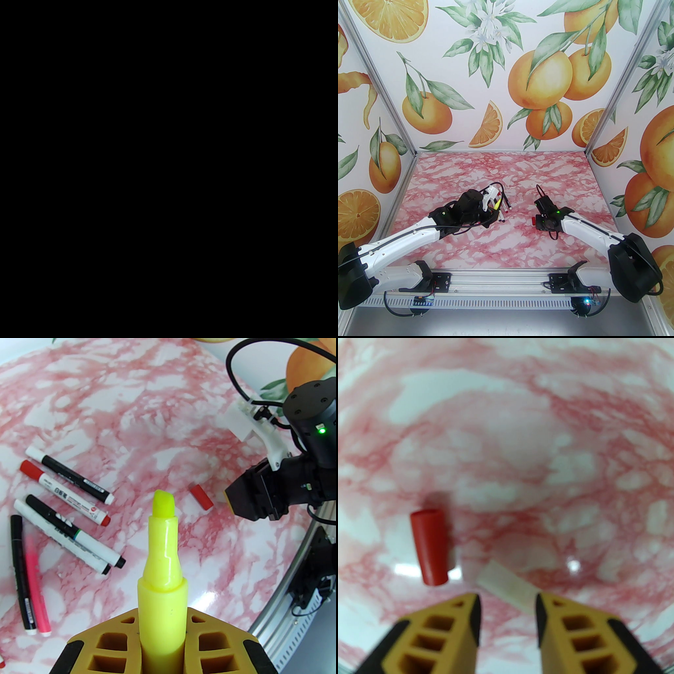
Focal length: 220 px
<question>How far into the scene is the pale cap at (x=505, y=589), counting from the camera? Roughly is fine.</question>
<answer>About 0.12 meters.</answer>
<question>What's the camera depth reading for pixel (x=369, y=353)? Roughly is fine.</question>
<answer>About 0.09 meters.</answer>
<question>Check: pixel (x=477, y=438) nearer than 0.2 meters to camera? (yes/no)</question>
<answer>yes</answer>
